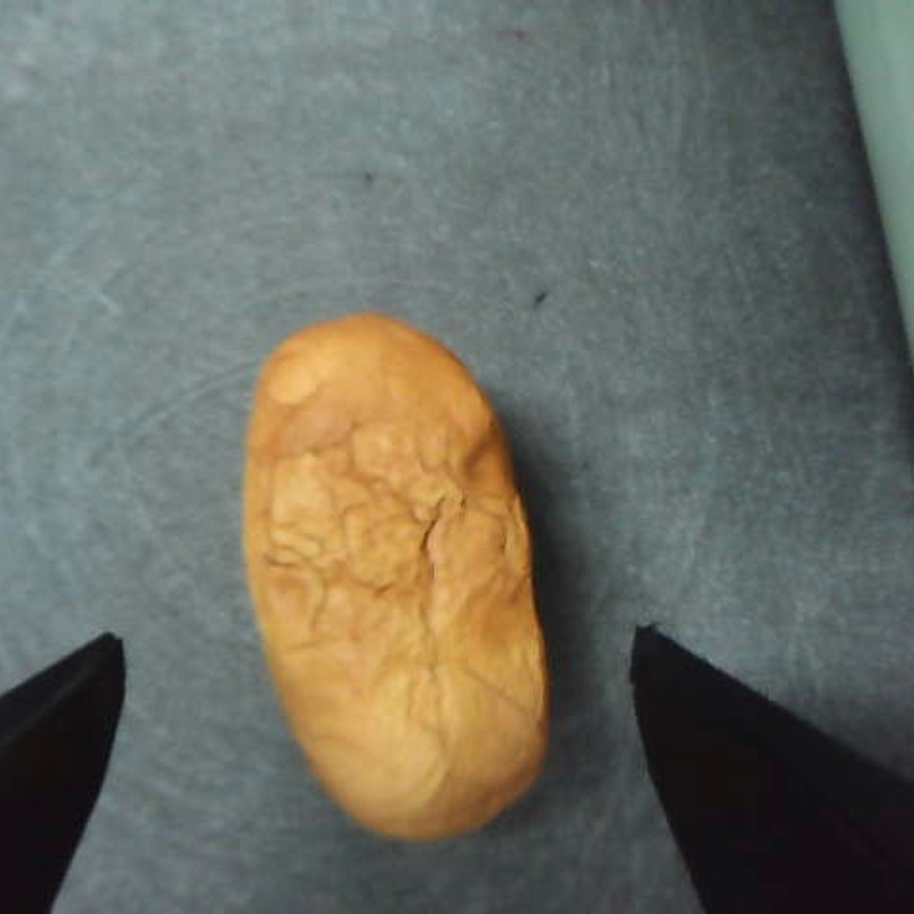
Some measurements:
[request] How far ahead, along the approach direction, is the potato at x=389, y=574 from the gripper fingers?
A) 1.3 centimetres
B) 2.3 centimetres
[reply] B
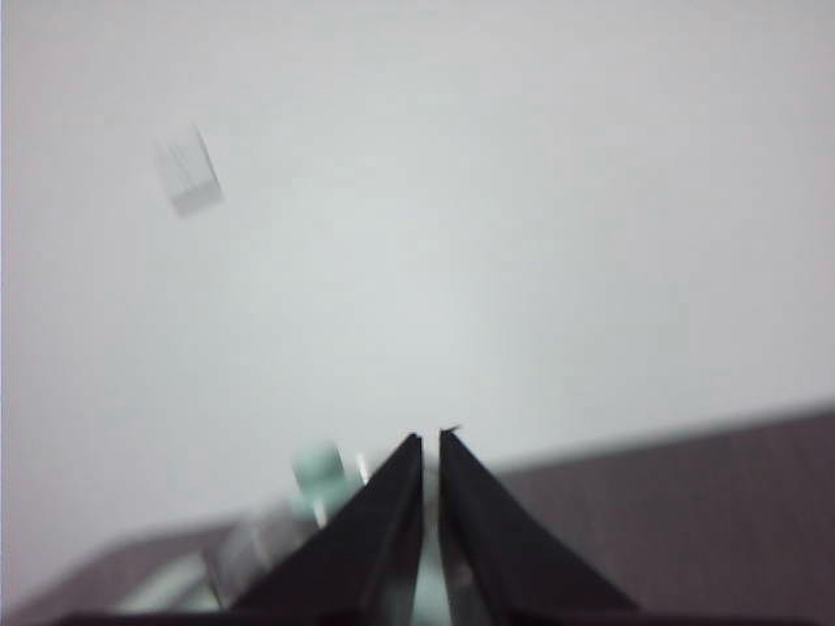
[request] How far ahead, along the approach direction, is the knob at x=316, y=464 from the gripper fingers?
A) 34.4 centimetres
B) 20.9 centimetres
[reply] B
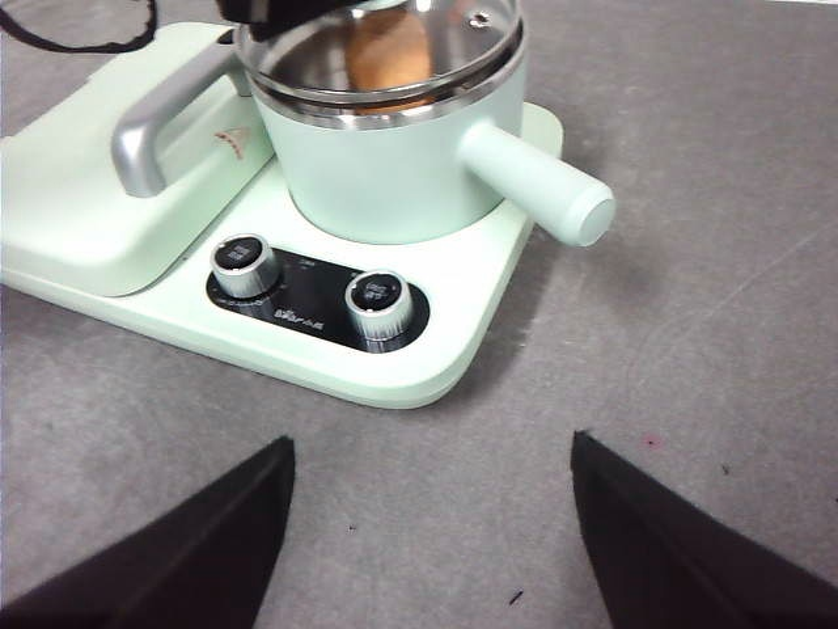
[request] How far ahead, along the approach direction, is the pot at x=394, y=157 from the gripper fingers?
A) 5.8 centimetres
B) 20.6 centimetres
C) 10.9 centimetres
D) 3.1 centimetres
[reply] B
